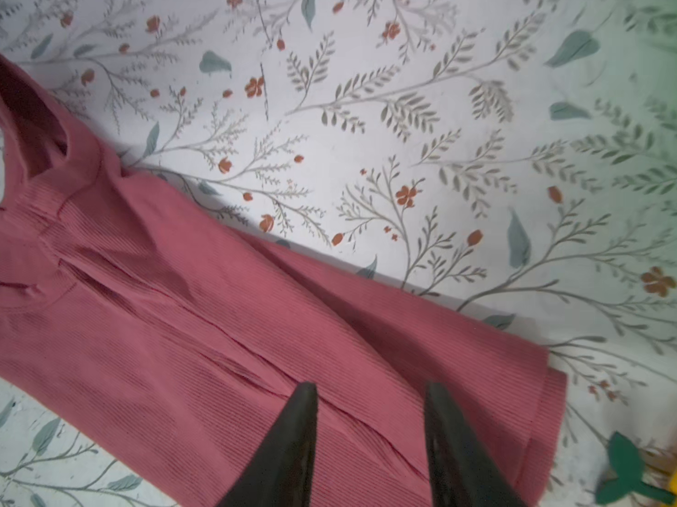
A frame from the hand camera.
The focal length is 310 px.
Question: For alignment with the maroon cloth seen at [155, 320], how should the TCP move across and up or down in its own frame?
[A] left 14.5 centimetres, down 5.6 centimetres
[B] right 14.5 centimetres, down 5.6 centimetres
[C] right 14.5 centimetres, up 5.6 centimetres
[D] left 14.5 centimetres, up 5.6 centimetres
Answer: A

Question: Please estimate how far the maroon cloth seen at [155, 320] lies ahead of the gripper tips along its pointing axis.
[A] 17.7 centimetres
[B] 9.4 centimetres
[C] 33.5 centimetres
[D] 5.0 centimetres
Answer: B

